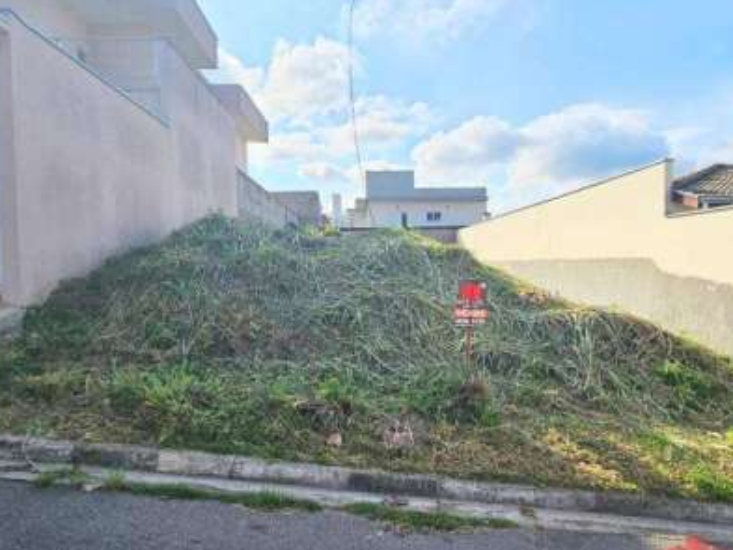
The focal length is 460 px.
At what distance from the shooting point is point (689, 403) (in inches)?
170

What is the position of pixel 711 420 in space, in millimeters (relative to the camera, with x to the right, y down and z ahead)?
(3208, 1348, 4059)

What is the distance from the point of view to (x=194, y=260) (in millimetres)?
6457

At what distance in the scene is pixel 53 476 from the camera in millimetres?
2906

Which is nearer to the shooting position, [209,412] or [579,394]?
[209,412]

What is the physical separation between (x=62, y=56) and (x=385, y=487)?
6.09m

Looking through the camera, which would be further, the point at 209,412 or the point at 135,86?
the point at 135,86

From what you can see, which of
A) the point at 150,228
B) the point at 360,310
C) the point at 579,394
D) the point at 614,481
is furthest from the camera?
the point at 150,228

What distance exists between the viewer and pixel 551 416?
388 centimetres

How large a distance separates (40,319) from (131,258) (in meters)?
1.87

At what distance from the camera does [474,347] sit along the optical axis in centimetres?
492

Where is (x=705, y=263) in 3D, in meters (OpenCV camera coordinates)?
(4.65, -0.15, 5.94)

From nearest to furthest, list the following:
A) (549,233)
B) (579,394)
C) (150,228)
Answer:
1. (579,394)
2. (150,228)
3. (549,233)

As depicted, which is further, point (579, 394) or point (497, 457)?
point (579, 394)

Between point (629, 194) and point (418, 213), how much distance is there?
23.9m

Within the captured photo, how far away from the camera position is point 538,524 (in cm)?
265

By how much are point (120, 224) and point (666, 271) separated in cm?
814

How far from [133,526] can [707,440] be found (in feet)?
13.5

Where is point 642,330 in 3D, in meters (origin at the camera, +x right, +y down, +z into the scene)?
(3.28, 0.66, 5.21)

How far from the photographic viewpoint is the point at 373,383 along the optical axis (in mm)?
4212

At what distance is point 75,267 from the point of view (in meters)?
5.88

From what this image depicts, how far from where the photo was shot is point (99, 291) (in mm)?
5607

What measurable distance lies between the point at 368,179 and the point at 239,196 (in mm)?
20365
